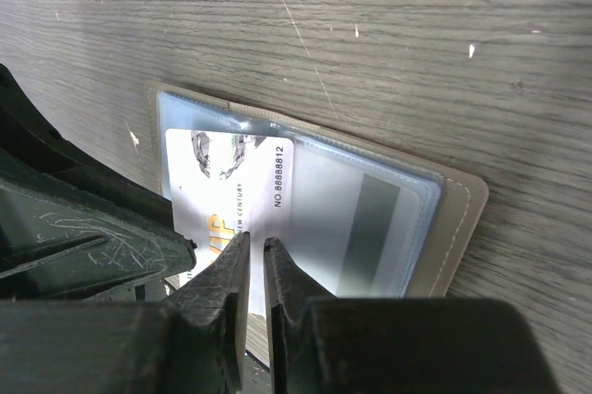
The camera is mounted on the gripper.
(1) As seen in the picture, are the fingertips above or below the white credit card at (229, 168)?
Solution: Below
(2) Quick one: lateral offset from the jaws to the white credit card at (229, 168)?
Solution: Left: 1.0 centimetres
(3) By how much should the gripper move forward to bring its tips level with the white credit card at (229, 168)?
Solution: 2.1 centimetres
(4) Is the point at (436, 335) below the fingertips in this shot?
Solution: Yes
